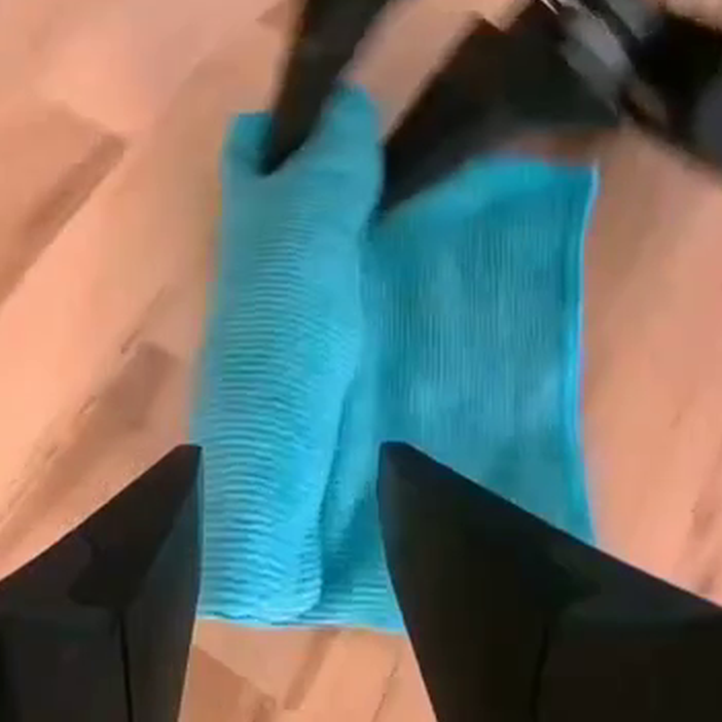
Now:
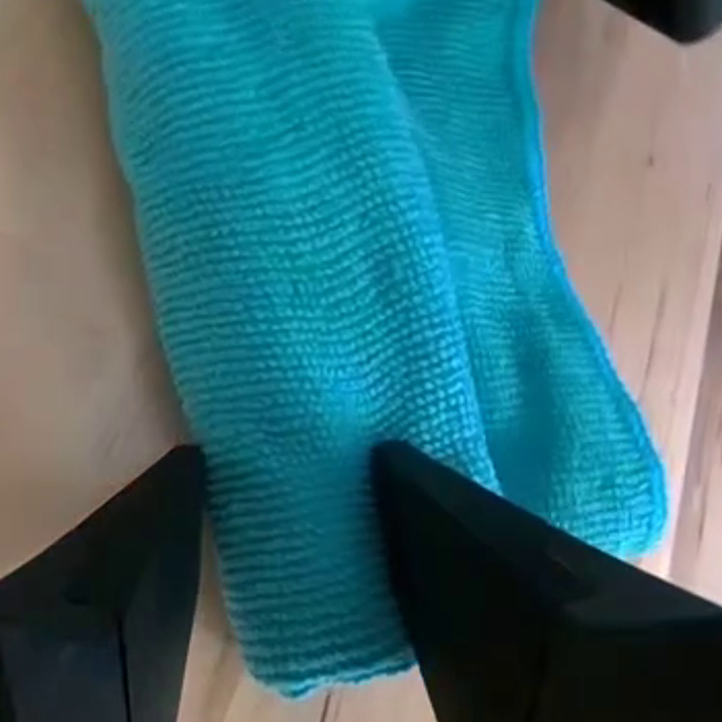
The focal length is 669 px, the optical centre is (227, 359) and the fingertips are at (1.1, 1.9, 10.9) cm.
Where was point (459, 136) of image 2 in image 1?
[501, 308]
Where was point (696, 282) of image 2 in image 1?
out of view
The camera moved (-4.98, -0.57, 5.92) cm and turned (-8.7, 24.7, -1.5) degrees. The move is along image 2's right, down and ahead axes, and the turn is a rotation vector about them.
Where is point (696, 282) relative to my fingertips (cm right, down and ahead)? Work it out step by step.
Same point in image 1: out of view, so can't triangulate
Depth: about 17.7 cm
Right of the camera: about 12.6 cm
Down from the camera: about -2.0 cm
From the fingertips = (right, down, depth) - fingertips = (12.6, -2.0, 17.7) - (1.1, 1.9, 10.9) = (11.5, -3.9, 6.8) cm
Between the fingers? no
